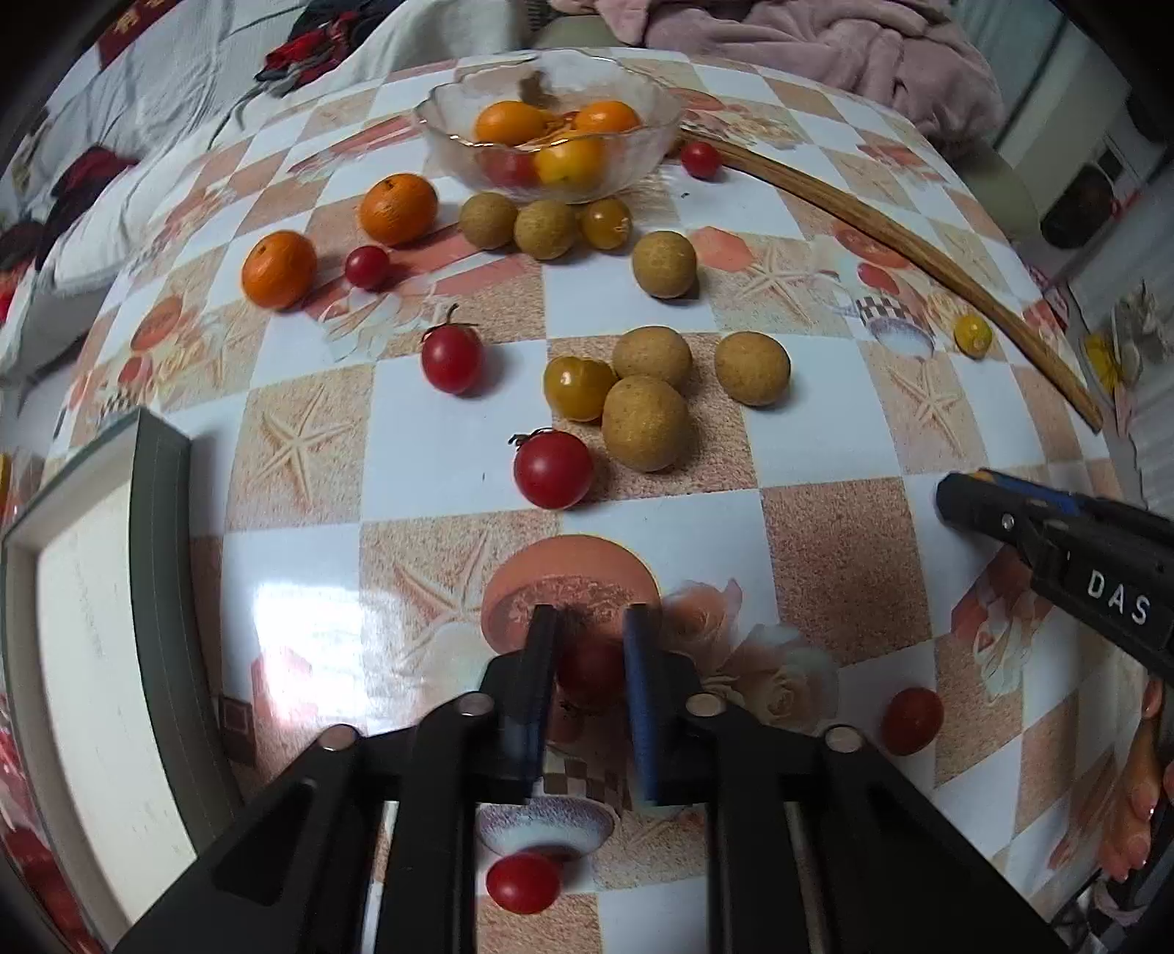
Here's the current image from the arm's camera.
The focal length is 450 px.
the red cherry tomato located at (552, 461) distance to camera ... 12.3 centimetres.
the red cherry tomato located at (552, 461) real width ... 2.2 centimetres.
